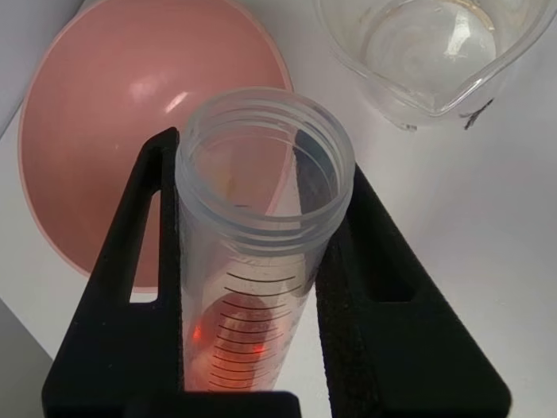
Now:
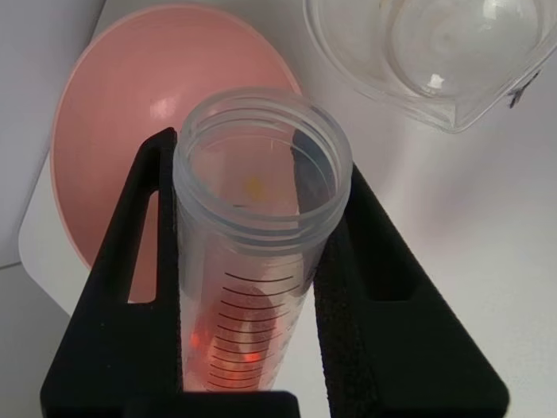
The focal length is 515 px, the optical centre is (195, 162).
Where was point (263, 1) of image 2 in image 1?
[249, 6]
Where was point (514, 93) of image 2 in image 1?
[469, 116]
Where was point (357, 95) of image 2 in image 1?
[327, 104]
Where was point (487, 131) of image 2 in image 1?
[443, 149]
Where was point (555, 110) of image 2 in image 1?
[503, 136]
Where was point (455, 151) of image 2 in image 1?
[412, 165]
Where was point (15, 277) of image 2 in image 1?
out of view
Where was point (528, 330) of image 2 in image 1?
hidden
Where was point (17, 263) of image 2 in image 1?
out of view
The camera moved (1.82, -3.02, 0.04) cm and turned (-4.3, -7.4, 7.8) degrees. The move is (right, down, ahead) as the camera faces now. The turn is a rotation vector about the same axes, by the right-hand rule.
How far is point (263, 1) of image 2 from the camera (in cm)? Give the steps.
Match in image 1: (249, 6)
Lens distortion: small
Without the rotation = (249, 6) rotated by (4.3, 7.4, -7.8) degrees = (294, -52)
Shift in y = -52 − 1 = -53 px
Pixels from centre = -52 − 162 = -214 px
Depth = (focal length × move down − pixels from centre × move ahead) / shift = (515 × (-3.02) − (-214) × 0.04) / (-53) = (-1555.3 − (-8.56)) / (-53) = -1546.74 / (-53) = 29.2 cm
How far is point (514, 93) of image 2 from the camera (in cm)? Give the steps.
Match in image 1: (469, 116)
Lens distortion: small
Without the rotation = (469, 116) rotated by (4.3, 7.4, -7.8) degrees = (553, 26)
Shift in y = 26 − 93 = -67 px
Pixels from centre = 26 − 162 = -136 px
Depth = (focal length × move down − pixels from centre × move ahead) / shift = (515 × (-3.02) − (-136) × 0.04) / (-67) = (-1555.3 − (-5.44)) / (-67) = -1549.86 / (-67) = 23.1 cm
